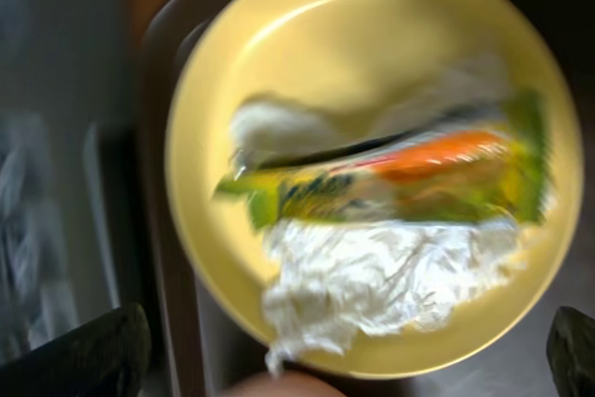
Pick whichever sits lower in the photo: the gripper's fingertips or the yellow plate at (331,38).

the gripper's fingertips

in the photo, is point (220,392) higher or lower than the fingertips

lower

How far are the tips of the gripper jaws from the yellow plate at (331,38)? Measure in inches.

5.6

